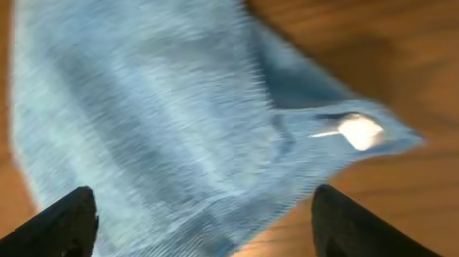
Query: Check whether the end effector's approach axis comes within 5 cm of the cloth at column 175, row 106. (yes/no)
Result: yes
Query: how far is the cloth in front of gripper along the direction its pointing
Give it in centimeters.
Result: 9.8 cm
